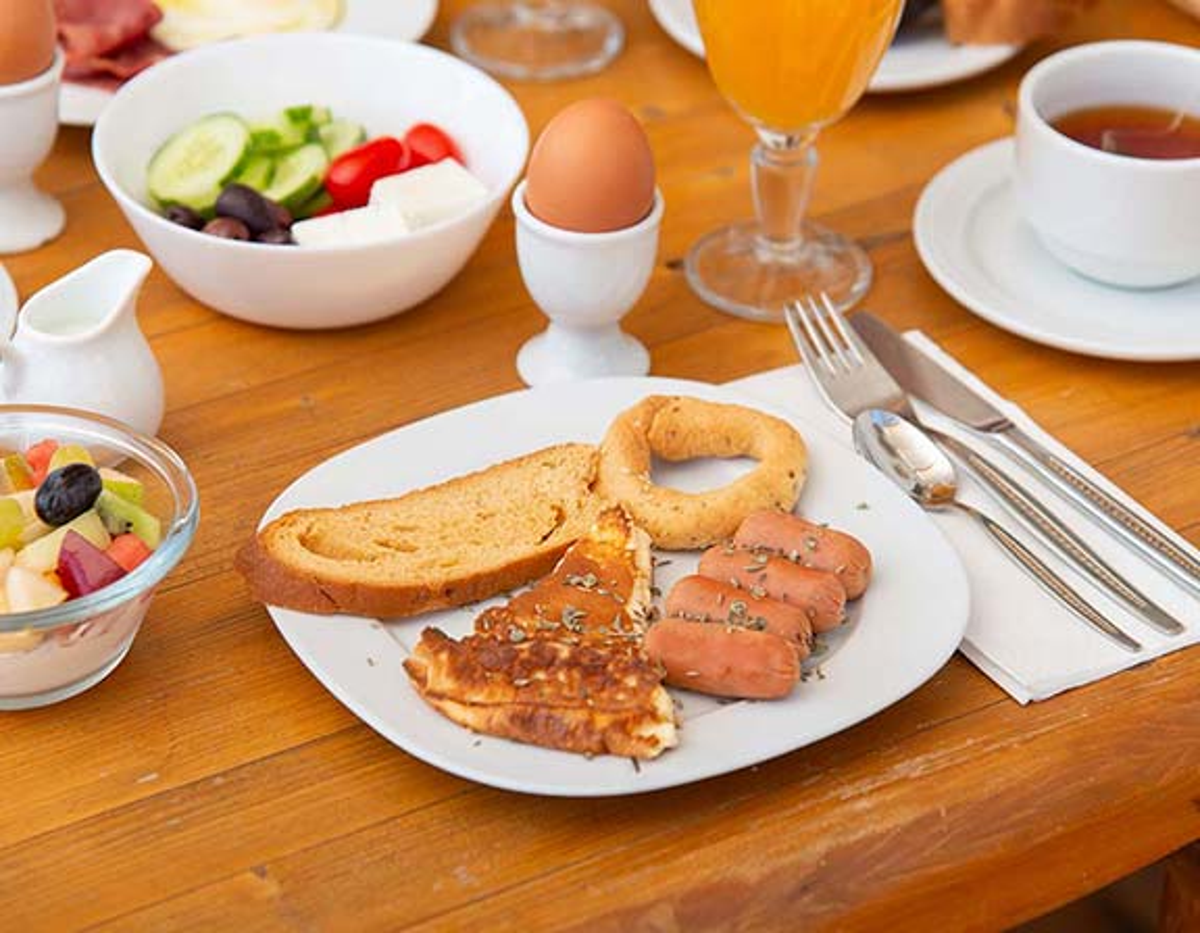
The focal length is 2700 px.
### Actual length of the white salad bowl at 351,96, please. Report lengths in mm. Digits only.
180

### What size is the white plate with cured meat at 707,723 along its longest edge, in mm? Digits only.
235

### Which is closer: the omelette at 561,657, the silver fork at 878,388?
omelette

### Which of the slice of toasted bread at 428,540 and the silver fork at 878,388 is the physically bigger object?
silver fork

### Please estimate the real-world length of the sesame bread ring at 688,444, taking its longest visible dimension. Report lengths in mm. Digits only.
76

### Which one is closer to the lens, the white salad bowl at 351,96 or the slice of toasted bread at 428,540, in this image?
slice of toasted bread

